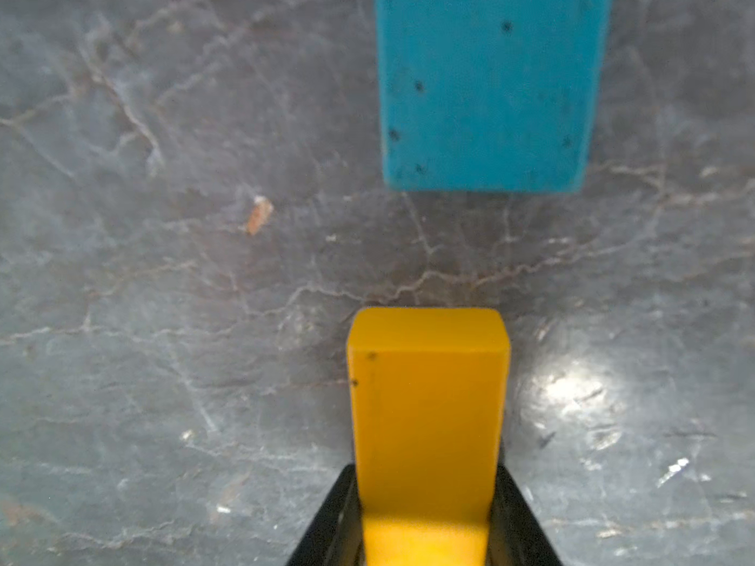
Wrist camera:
gripper tip distance to the teal block (centimetres) = 9.4
